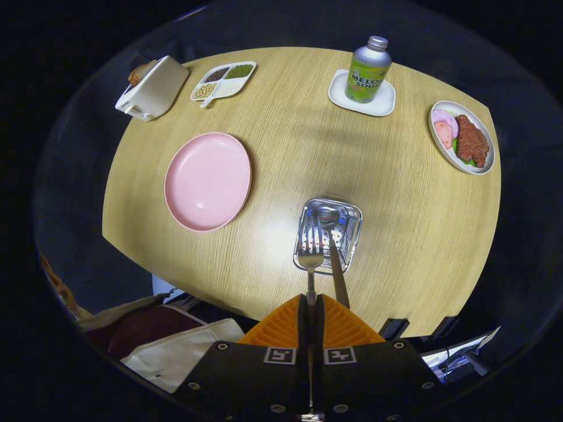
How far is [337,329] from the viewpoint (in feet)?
0.26

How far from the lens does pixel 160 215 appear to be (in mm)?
380

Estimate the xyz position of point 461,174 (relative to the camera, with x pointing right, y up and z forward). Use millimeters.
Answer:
(351, 93, 250)

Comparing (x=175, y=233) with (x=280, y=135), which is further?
(x=175, y=233)

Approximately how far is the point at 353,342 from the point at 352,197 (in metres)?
0.27

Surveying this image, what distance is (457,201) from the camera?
25.5cm

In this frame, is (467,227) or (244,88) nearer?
(467,227)

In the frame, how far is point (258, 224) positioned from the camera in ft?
1.09

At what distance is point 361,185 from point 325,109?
7.24 inches

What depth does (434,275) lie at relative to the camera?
26.4cm

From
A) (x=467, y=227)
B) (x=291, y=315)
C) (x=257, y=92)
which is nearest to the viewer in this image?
(x=291, y=315)

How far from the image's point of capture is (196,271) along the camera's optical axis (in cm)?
36.2

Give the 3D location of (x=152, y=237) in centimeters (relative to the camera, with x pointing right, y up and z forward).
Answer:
(-32.1, -6.6, 38.9)

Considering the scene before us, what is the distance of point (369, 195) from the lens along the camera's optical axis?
297 millimetres

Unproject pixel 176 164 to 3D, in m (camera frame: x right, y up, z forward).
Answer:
(-0.223, 0.110, 0.349)

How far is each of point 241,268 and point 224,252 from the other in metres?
0.05

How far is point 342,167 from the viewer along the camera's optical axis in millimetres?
307

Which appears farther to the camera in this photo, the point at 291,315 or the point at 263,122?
the point at 263,122

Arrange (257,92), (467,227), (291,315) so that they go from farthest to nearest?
(257,92), (467,227), (291,315)

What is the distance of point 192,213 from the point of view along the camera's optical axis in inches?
13.95

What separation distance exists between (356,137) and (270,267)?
30.8 cm

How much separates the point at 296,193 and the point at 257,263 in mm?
159

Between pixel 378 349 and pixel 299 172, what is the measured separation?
12.02 inches
